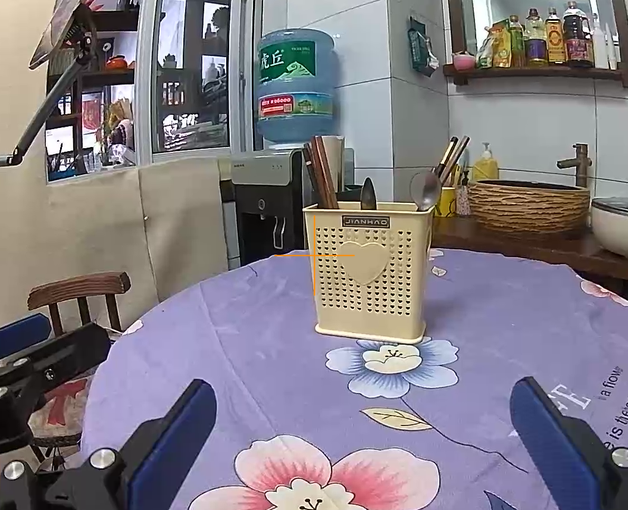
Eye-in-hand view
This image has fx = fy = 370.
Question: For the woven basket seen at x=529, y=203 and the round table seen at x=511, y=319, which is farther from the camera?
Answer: The woven basket.

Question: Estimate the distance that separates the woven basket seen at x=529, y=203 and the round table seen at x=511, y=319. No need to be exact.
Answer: 532 millimetres.

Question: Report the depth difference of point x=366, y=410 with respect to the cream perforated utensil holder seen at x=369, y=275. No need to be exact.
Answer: -108 millimetres.

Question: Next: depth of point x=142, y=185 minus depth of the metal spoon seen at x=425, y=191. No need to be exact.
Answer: 679 millimetres.

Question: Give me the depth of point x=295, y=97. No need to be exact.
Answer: 1082 millimetres.

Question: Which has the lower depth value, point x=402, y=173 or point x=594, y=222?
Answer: Point x=594, y=222.

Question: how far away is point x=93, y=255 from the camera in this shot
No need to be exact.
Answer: 980 millimetres.

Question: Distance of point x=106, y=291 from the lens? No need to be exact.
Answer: 715 millimetres.

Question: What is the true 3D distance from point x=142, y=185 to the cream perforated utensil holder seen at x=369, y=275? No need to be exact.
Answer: 939 millimetres.

